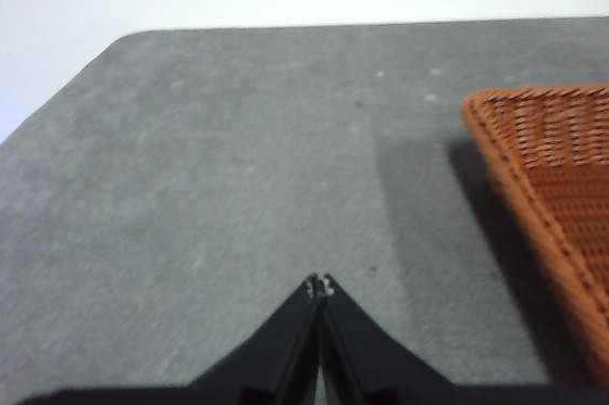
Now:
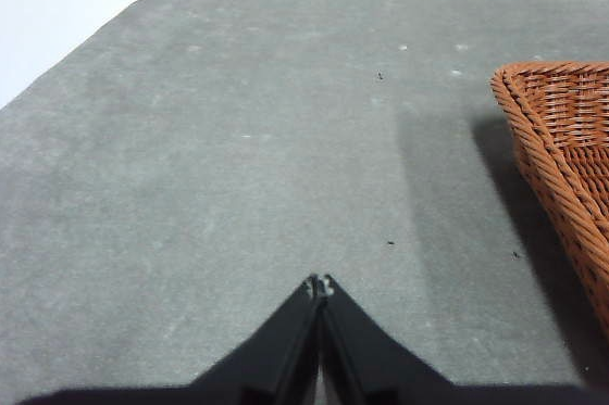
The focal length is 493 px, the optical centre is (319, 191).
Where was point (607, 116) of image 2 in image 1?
[574, 136]
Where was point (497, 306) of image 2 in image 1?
[476, 326]
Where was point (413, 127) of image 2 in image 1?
[392, 153]
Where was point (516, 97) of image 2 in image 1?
[483, 124]
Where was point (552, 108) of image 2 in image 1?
[521, 131]
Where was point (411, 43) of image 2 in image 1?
[388, 70]
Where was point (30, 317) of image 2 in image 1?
[28, 360]
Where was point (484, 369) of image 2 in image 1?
hidden
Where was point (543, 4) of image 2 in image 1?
[512, 26]
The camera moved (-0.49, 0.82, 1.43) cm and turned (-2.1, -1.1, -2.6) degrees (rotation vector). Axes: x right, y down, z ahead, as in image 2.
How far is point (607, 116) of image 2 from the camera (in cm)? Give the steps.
In image 1: (574, 136)
Lens distortion: small
Without the rotation = (574, 136) rotated by (2.1, 1.1, 2.6) degrees = (590, 129)
Shift in x = 590 - 607 = -17 px
Pixels from centre = 590 - 319 = 271 px
Depth = (focal length × move right - pixels from centre × move ahead) / shift = (493 × (-0.49) - 271 × 1.43) / (-17) = (-241.57 - 387.53) / (-17) = -629.1 / (-17) = 37.0 cm
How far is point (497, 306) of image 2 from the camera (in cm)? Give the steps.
In image 1: (476, 326)
Lens distortion: small
Without the rotation = (476, 326) rotated by (2.1, 1.1, 2.6) degrees = (479, 315)
Shift in x = 479 - 497 = -18 px
Pixels from centre = 479 - 319 = 160 px
Depth = (focal length × move right - pixels from centre × move ahead) / shift = (493 × (-0.49) - 160 × 1.43) / (-18) = (-241.57 - 228.8) / (-18) = -470.37 / (-18) = 26.1 cm
